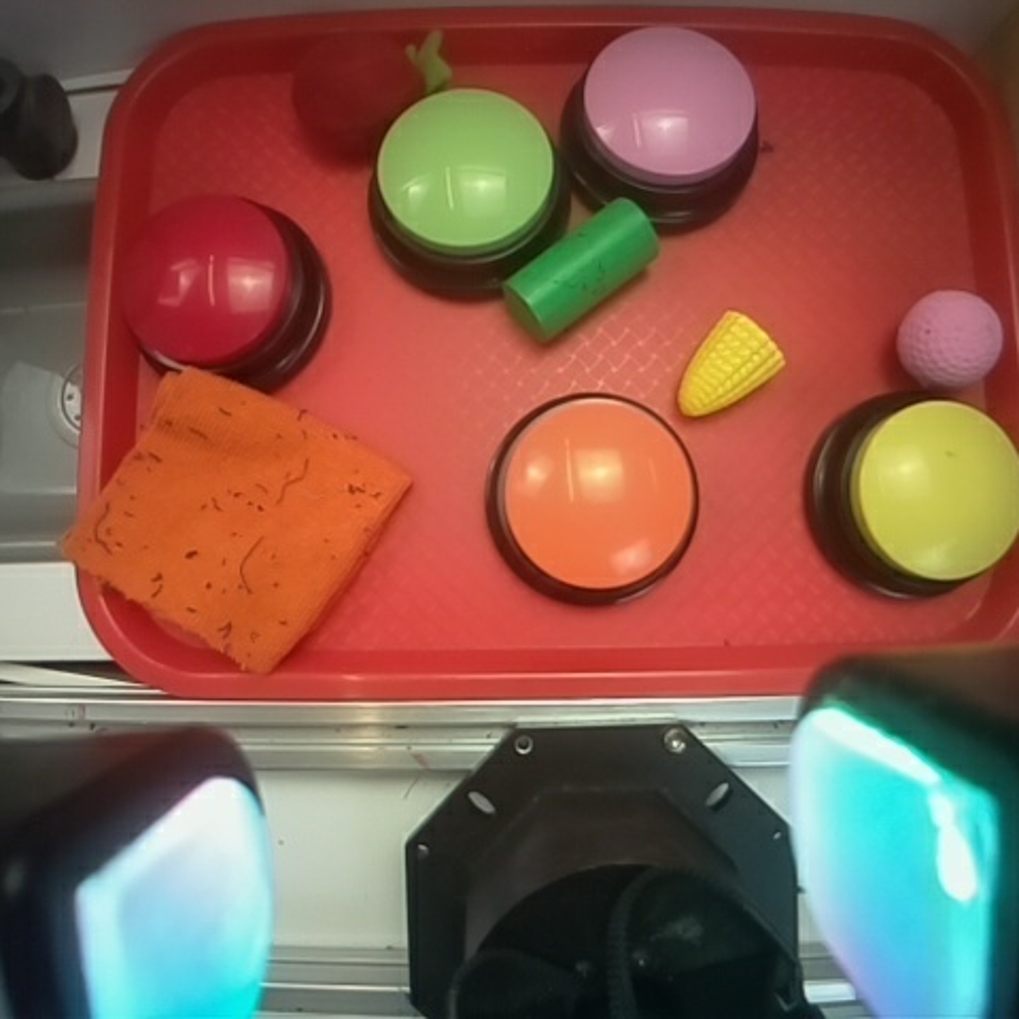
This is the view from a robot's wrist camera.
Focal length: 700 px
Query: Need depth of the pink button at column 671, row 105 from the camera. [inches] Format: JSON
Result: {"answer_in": 10.9}
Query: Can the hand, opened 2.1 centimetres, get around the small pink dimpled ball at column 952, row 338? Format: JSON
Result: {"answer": false}
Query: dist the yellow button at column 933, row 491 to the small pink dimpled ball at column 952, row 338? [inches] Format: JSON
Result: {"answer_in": 2.5}
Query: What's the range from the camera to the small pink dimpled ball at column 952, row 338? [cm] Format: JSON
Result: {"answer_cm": 27.3}
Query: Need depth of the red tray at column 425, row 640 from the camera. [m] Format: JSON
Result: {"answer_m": 0.307}
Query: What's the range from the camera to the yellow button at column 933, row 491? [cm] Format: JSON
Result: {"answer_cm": 26.8}
